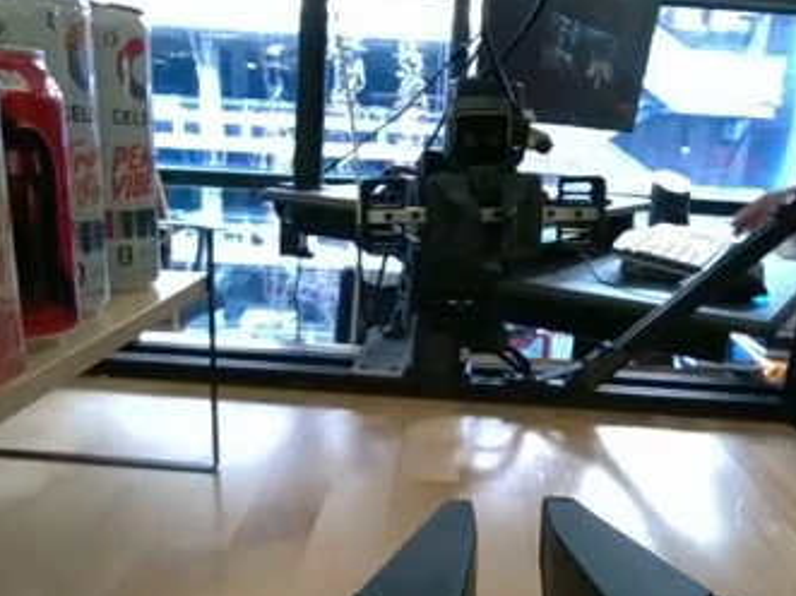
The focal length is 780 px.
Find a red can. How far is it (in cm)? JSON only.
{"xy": [18, 63], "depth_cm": 30.2}
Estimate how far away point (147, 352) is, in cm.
81.4
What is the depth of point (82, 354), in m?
0.350
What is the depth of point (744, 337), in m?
0.875
